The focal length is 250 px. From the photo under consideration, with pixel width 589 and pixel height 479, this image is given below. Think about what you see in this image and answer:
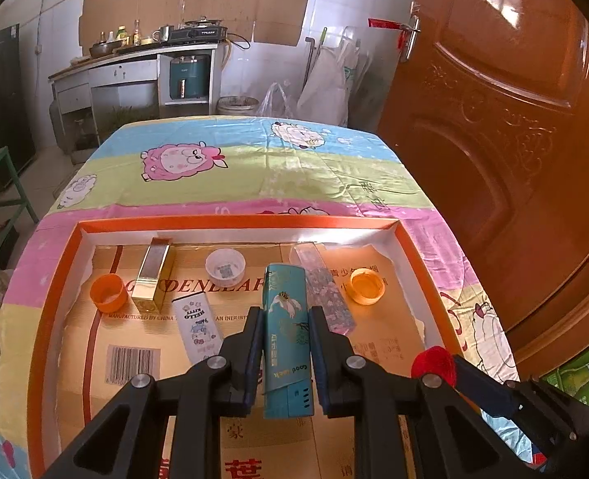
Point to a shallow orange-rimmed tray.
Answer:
(55, 314)

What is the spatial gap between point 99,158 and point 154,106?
1.473 metres

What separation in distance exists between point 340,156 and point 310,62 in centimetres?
161.4

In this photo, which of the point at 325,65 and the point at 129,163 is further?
the point at 325,65

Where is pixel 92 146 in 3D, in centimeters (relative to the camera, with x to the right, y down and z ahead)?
(-144.7, -69.5, 128.7)

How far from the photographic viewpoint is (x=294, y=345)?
10.9 centimetres

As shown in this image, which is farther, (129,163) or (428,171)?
(428,171)

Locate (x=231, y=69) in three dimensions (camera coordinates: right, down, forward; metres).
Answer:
(-0.436, -1.221, 1.463)

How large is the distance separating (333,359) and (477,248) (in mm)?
580

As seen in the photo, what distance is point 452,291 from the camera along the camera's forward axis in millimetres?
224

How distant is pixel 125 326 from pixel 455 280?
315mm

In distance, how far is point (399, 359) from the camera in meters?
0.162

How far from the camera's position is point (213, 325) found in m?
0.144

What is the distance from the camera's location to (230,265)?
0.611 ft

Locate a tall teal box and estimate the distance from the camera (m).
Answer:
(285, 331), 0.114 m

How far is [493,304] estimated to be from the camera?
0.422 metres

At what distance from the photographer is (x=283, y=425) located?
0.120 meters

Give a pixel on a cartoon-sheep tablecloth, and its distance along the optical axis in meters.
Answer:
(248, 167), 0.306 meters

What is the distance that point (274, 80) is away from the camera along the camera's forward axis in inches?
62.66

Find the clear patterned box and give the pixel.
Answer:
[325, 290]

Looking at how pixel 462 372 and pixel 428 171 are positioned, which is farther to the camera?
pixel 428 171
